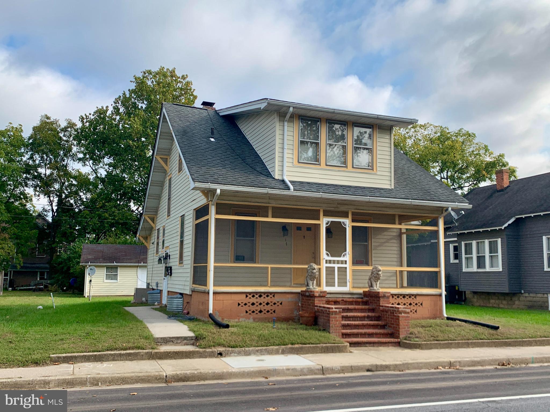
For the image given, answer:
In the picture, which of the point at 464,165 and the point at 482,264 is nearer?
the point at 482,264

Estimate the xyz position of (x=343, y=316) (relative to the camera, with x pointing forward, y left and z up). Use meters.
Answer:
(12.56, -1.75, -2.83)

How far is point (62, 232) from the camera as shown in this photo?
144 ft

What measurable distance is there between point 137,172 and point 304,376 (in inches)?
1332

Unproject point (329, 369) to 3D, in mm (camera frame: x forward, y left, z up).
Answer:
(9078, -1018, -3030)

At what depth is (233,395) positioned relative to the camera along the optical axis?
23.5 feet

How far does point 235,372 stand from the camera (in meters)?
8.51

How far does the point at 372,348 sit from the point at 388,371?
1.82 meters

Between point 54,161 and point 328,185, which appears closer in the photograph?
point 328,185

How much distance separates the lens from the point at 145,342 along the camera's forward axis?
32.2 ft

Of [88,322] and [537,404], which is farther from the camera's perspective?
[88,322]

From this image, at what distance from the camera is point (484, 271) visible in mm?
24516

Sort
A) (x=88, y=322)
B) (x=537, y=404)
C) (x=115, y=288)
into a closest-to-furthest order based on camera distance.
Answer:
(x=537, y=404), (x=88, y=322), (x=115, y=288)

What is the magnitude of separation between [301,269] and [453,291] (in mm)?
13698

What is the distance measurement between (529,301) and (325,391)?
18537mm

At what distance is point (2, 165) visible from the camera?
1369 inches

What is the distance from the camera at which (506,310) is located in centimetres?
2164

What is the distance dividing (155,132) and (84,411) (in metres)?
35.5

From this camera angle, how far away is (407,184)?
16000mm

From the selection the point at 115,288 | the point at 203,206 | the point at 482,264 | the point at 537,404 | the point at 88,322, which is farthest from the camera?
the point at 115,288

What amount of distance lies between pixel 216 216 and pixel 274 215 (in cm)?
336

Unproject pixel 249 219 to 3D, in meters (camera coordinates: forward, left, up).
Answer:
(13.27, 0.69, -0.37)

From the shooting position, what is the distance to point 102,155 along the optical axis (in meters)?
41.9
